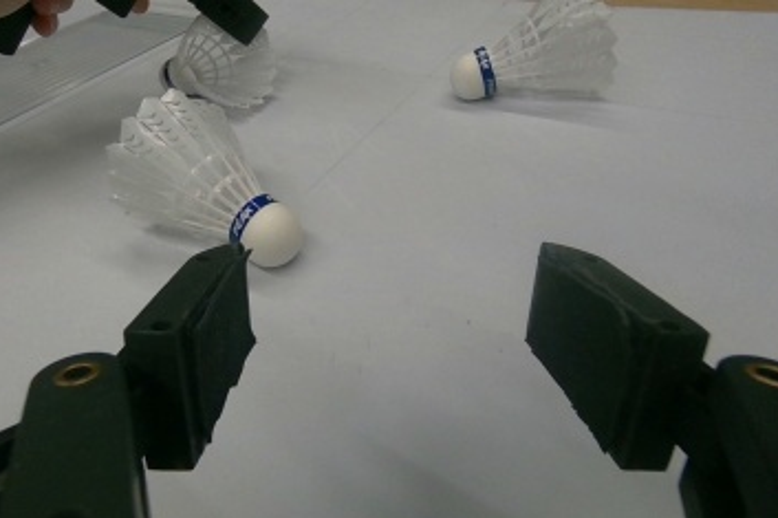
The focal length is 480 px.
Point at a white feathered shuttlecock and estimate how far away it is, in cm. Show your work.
Pixel: (221, 71)
Opposite edges: (177, 52), (274, 74)
Apparent span = sqrt((274 - 177)^2 + (74 - 52)^2) = 99 px
True span: about 5.9 cm
Distance from the camera = focal length * true span / apparent span = 480 * 5.9 / 99 = 28.6 cm
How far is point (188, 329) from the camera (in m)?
0.070
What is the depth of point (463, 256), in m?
0.189
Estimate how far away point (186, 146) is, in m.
0.189
